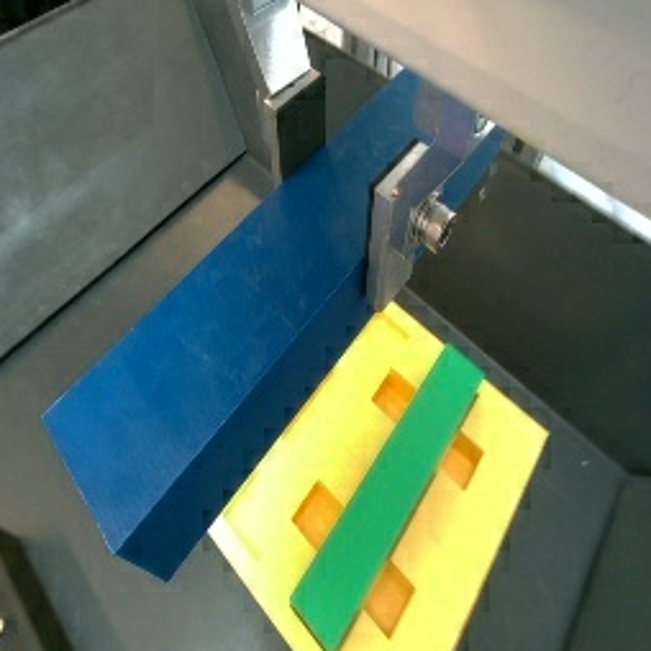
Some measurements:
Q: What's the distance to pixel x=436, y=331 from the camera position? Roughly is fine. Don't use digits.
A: forty-five centimetres
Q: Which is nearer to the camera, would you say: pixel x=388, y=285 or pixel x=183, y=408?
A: pixel x=183, y=408
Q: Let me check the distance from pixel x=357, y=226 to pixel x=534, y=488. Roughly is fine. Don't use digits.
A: thirty-three centimetres
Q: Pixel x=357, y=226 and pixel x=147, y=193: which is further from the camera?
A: pixel x=147, y=193
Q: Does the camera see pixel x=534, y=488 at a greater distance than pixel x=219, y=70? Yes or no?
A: no
